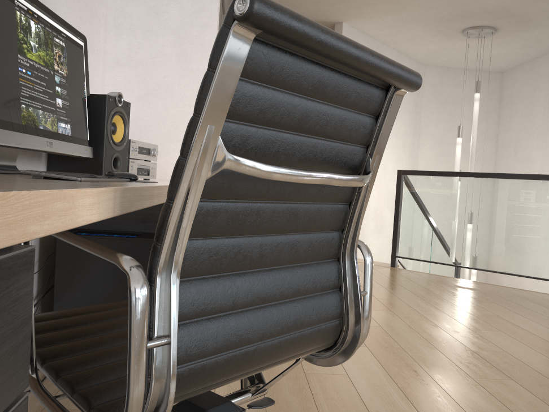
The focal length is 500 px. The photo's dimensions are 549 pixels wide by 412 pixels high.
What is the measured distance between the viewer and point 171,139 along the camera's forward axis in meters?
2.78

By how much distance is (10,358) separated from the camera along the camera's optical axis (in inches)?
15.5

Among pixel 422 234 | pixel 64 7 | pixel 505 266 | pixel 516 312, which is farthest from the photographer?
pixel 422 234

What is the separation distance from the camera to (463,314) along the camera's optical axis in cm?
328

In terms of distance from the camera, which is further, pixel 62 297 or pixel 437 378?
pixel 437 378

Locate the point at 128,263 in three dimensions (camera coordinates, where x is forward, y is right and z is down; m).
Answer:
(0.63, -0.18, 0.07)

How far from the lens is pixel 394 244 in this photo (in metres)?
5.13

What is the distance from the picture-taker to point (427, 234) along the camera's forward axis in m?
4.93

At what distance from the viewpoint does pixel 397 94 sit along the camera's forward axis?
3.01 feet

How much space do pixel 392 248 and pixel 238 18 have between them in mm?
4782

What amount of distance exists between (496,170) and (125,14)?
646 centimetres

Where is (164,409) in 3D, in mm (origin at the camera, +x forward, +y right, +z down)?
(645, -140, 260)

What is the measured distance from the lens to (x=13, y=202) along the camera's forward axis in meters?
0.38

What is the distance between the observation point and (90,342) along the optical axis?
917 mm

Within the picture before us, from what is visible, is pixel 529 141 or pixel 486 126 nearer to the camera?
pixel 529 141

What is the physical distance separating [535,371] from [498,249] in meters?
2.41

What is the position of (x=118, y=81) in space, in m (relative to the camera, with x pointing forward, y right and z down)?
(2.74, -0.85, -0.68)

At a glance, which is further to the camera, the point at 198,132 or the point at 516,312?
the point at 516,312

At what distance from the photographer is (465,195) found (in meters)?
4.69

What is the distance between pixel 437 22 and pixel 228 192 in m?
5.62

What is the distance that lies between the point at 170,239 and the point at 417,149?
7299 millimetres

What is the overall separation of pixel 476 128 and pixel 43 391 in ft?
18.6

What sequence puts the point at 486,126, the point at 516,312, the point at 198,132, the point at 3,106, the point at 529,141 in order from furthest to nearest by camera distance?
the point at 486,126 > the point at 529,141 > the point at 516,312 > the point at 3,106 > the point at 198,132
